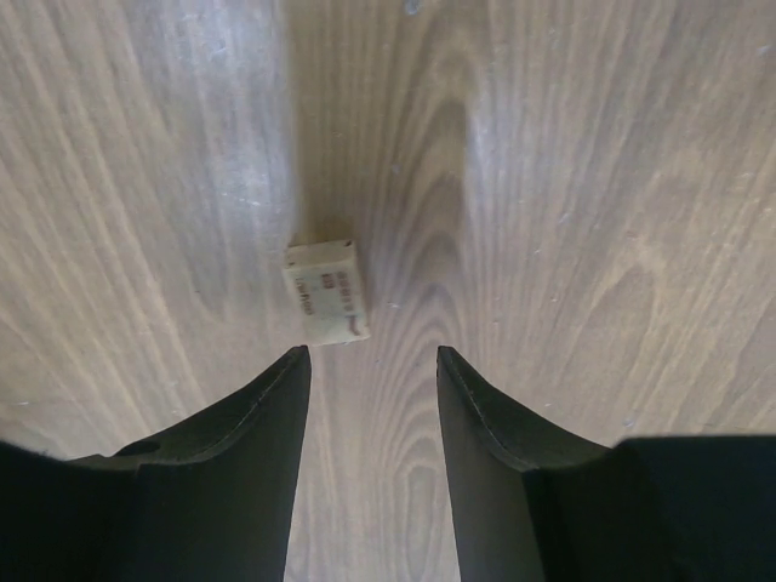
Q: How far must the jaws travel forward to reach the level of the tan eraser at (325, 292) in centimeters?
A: That'd be 1.3 cm.
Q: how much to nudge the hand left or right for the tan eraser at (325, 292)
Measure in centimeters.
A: 1.4 cm left or so.
